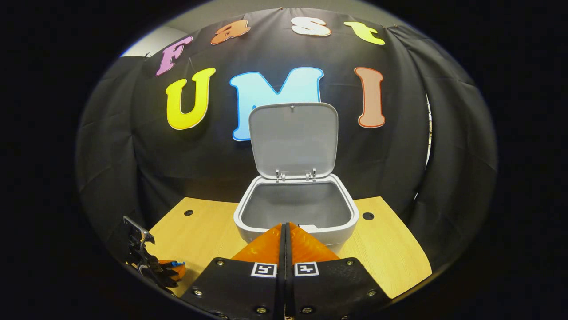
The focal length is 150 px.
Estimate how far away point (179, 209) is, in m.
0.689
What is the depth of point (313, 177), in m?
0.340
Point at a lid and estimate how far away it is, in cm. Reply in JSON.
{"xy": [293, 127], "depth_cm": 27.7}
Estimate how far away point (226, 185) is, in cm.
66.1
